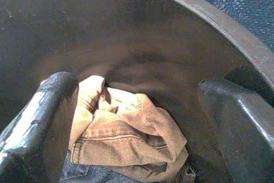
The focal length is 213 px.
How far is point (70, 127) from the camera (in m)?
0.09
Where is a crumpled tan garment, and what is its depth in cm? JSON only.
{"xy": [126, 135], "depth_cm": 20.0}
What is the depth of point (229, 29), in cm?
9.6
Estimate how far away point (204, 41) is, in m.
0.11
